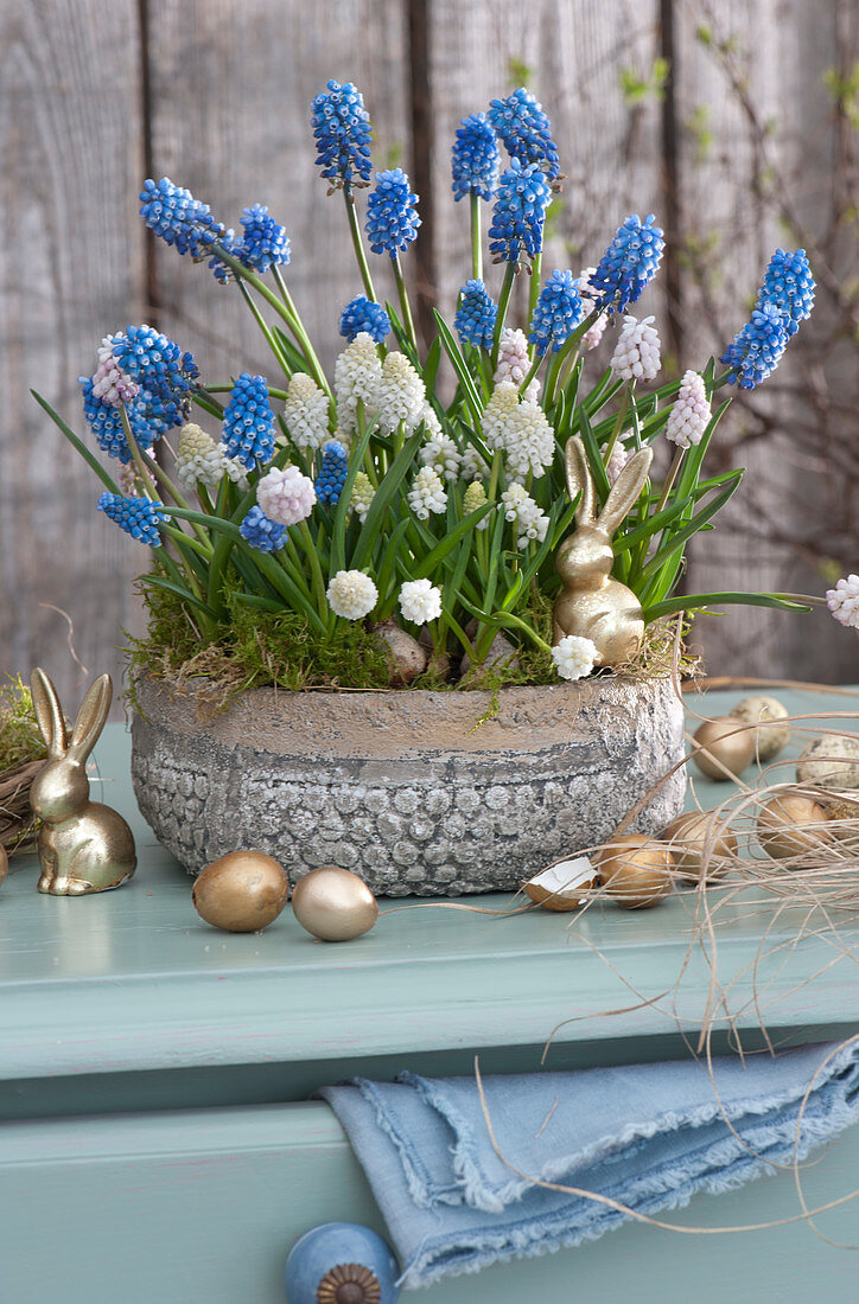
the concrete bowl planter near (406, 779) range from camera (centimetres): 62
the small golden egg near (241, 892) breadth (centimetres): 3
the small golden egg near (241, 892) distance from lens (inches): 24
